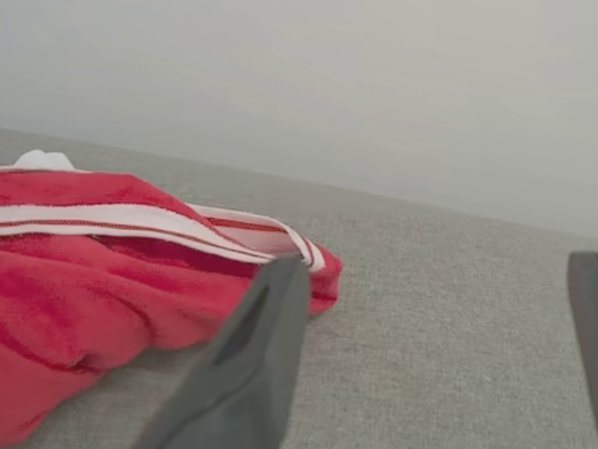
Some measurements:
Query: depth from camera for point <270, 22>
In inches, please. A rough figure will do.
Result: The camera is 20 in from point <270, 22>.
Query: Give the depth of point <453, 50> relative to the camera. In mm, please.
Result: Close to 504 mm.
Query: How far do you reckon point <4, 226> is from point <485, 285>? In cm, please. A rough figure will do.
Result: Somewhere around 21 cm.
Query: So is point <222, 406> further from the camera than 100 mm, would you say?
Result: no
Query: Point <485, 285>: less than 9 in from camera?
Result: no
